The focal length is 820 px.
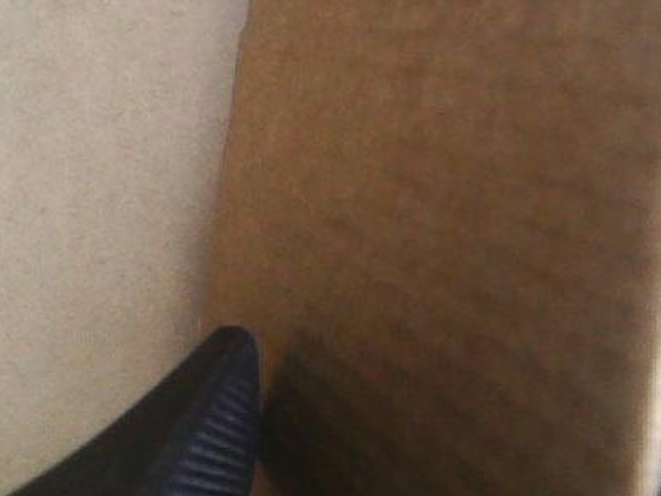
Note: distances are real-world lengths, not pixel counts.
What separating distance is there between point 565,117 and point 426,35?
2.9 cm

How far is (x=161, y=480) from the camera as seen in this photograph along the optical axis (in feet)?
0.27

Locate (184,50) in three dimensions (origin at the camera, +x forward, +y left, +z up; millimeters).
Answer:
(184, 32, 44)

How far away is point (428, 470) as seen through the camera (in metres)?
0.10

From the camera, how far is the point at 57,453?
200mm

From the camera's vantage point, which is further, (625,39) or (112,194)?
(112,194)

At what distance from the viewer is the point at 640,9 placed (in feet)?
0.23

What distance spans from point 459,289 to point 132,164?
0.11 m

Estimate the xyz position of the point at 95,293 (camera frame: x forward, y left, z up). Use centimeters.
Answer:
(19.4, 5.2, -1.0)

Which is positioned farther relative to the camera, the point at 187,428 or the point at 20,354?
the point at 20,354

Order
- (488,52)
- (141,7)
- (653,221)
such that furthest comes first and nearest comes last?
(141,7)
(488,52)
(653,221)

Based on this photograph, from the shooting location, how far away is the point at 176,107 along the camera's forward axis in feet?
0.61

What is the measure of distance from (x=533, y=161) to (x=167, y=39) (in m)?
0.12

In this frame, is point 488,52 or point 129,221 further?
point 129,221

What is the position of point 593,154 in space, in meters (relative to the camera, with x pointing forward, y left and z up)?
(0.076, -0.025, 0.009)

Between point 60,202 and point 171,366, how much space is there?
0.145ft

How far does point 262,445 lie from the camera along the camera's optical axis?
0.468 feet

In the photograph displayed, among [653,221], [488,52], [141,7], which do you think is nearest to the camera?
[653,221]

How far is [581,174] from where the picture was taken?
77 millimetres

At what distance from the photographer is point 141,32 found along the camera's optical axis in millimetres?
184

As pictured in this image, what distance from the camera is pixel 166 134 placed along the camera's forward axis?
187 mm
